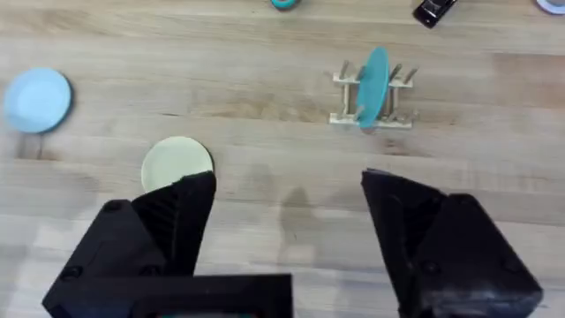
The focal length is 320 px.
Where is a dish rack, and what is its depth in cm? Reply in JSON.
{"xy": [346, 118], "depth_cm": 50.7}
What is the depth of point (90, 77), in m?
0.556
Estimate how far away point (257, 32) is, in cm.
55.6
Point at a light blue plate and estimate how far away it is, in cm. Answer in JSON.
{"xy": [36, 100], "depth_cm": 54.8}
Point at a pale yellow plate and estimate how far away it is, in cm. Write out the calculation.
Location: (177, 162)
Edges: (140, 170), (206, 149)
Span in the image = √((206 − 140)² + (170 − 149)²) = 69 px
Physical span ≈ 11.1 cm
Distance = focal length × physical span ÷ span in the image = 320 × 11.1 ÷ 69 = 51.5 cm
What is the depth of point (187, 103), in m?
0.539
